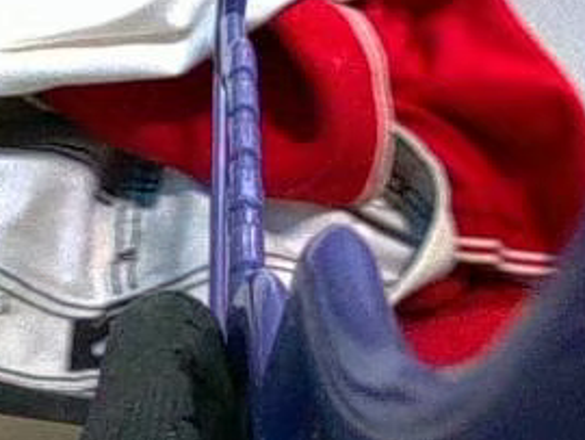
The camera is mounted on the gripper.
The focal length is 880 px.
pixel (x=135, y=76) z-depth (mm): 277
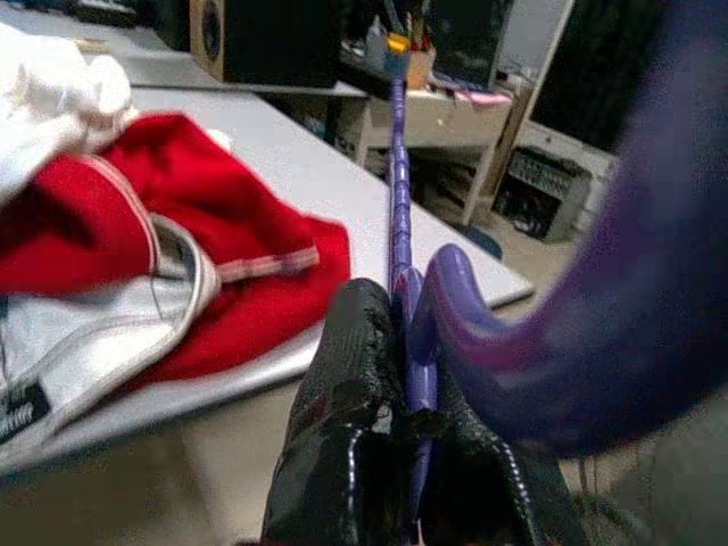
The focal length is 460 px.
pixel (x=106, y=349) z-depth (mm): 233
